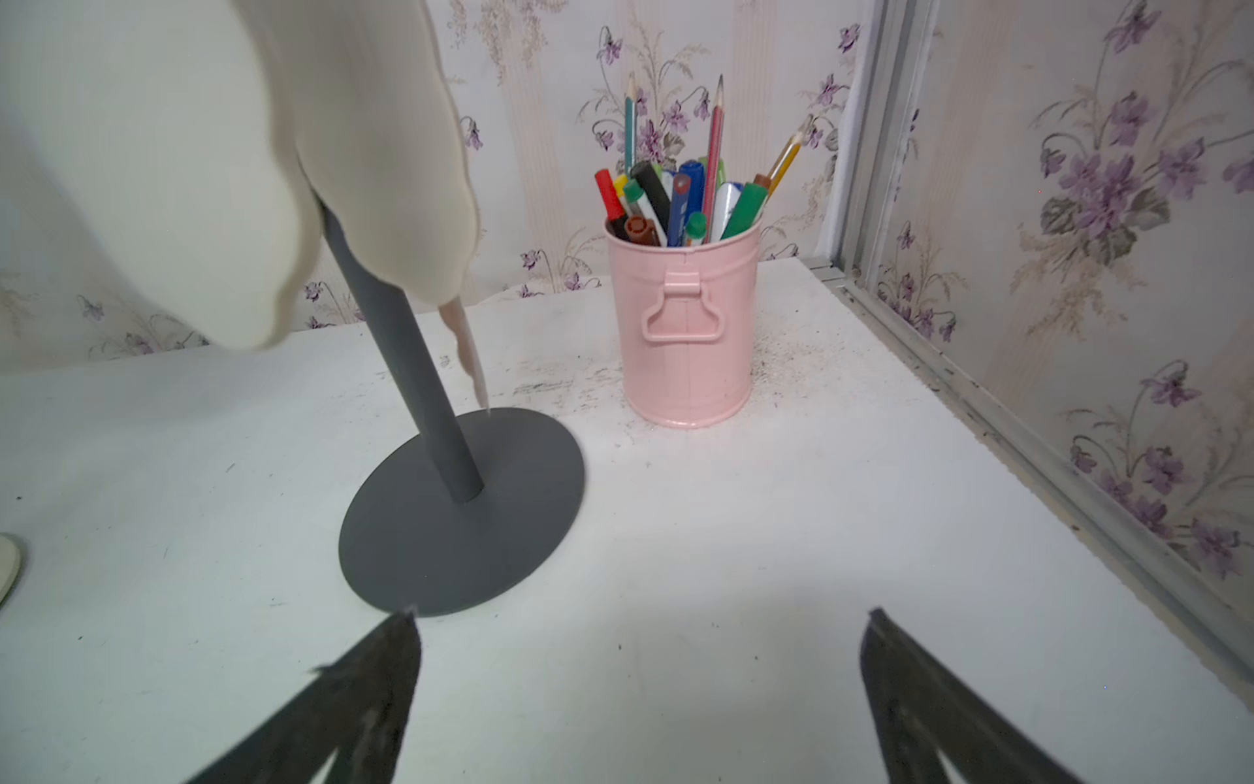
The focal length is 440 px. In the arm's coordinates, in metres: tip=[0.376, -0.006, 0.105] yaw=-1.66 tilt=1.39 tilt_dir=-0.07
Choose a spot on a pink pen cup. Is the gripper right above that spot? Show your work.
Pink pen cup: at (681, 289)
Going straight down, the gripper lands: below the picture
Error right in the picture: about 0.024 m
Error up in the picture: about 0.167 m
Picture right, in the arm's axes = (cos(yaw), sin(yaw)) = (cos(-1.66), sin(-1.66)) = (-0.089, -0.996)
Picture up, in the arm's axes = (-sin(yaw), cos(yaw)) = (0.996, -0.089)
Move = error right * picture right + error up * picture up = 0.024 * (-0.089, -0.996) + 0.167 * (0.996, -0.089) = (0.164, -0.039) m
Target = tip + move = (0.376, -0.006) + (0.164, -0.039) = (0.540, -0.045) m
Length of the move = sqrt(0.164^2 + (-0.039)^2) = 0.169 m
Lined up (within 0.02 m)? 0.169 >= 0.02, so no
